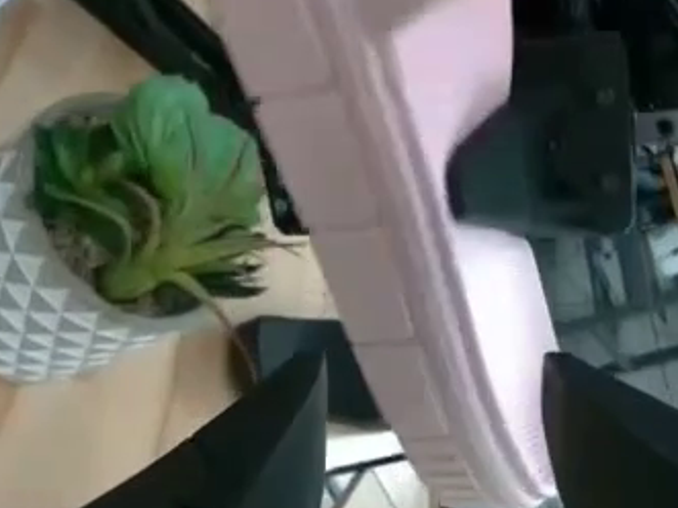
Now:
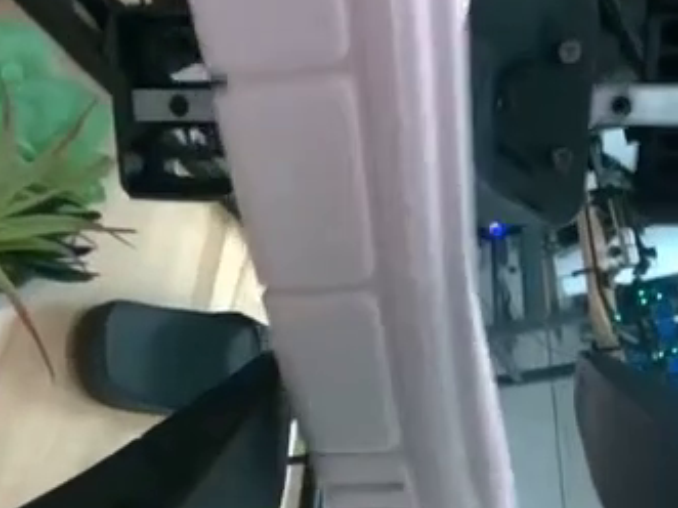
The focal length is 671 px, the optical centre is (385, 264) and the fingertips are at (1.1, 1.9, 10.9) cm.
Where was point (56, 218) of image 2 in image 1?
[231, 241]
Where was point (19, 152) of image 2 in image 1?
[199, 187]
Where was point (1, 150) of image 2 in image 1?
[190, 186]
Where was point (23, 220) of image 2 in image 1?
[207, 245]
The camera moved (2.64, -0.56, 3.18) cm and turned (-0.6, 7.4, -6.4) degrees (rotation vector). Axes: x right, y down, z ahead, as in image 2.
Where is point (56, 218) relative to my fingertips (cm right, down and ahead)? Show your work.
In image 1: (231, 241)
Lens distortion: small
With the camera's turn undone = (231, 241) rotated by (0.6, -7.4, 6.4) degrees = (141, 210)
Disparity in x = 141 - 56 = 85 px
Pixels from centre = 141 - 385 = -244 px
Depth = (focal length × move right - pixels from centre × move ahead) / disparity = (671 × 2.64 - (-244) × 3.18) / 85 = (1771.44 - (-775.92)) / 85 = 2547.36 / 85 = 30.0 cm
Right of the camera = (x - centre x) × depth / focal length = (56 - 385) × 30.0 / 671 = -14.7 cm
Down from the camera = (y - centre y) × depth / focal length = (218 - 264) × 30.0 / 671 = -2.1 cm
Offset = (right, down, depth) - fingertips = (-14.7, -2.1, 30.0) - (1.1, 1.9, 10.9) = (-15.8, -4.0, 19.1) cm
Would the fingertips close on that exact spot? no
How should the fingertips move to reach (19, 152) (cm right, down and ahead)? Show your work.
In image 1: (199, 187)
Lens distortion: small
With the camera's turn undone = (199, 187) rotated by (0.6, -7.4, 6.4) degrees = (112, 150)
Disparity in x = 112 - 19 = 93 px
Pixels from centre = 112 - 385 = -273 px
Depth = (focal length × move right - pixels from centre × move ahead) / disparity = (671 × 2.64 - (-273) × 3.18) / 93 = (1771.44 - (-868.14)) / 93 = 2639.58 / 93 = 28.4 cm
Right of the camera ≈ -15.7 cm
Down from the camera ≈ -4.8 cm
Offset = (right, down, depth) - fingertips = (-15.7, -4.8, 28.4) - (1.1, 1.9, 10.9) = (-16.8, -6.7, 17.5) cm
Would the fingertips close on that exact spot? no
